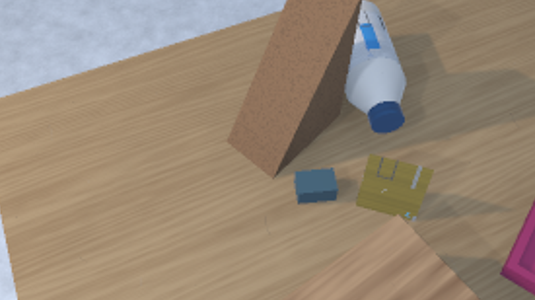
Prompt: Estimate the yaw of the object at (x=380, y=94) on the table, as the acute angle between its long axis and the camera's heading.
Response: 10°

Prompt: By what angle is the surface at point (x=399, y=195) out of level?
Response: 77°

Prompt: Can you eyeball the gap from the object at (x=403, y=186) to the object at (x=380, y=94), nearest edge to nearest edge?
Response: 5cm

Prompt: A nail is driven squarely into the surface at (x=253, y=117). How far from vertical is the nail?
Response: 58°

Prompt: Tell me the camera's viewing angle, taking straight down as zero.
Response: 33°

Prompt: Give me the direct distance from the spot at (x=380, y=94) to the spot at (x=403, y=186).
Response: 9cm

